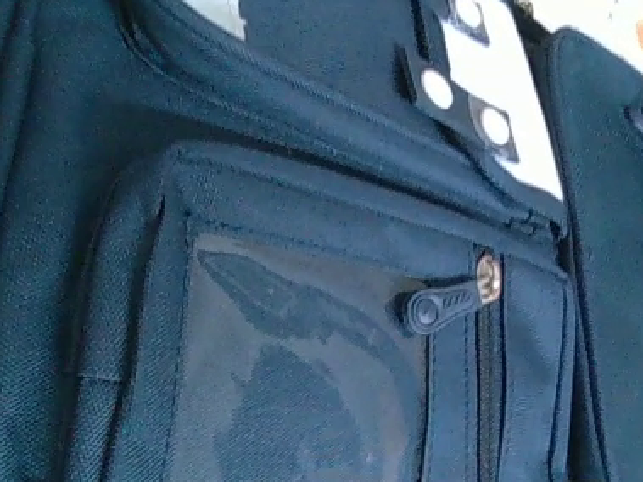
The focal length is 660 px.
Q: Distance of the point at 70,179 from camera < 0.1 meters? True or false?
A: False
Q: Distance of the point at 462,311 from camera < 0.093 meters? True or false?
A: False
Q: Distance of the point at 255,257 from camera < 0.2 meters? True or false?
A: True
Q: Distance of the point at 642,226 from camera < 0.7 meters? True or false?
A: True
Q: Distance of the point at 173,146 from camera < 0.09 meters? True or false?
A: False
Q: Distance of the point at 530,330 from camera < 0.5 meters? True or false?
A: True
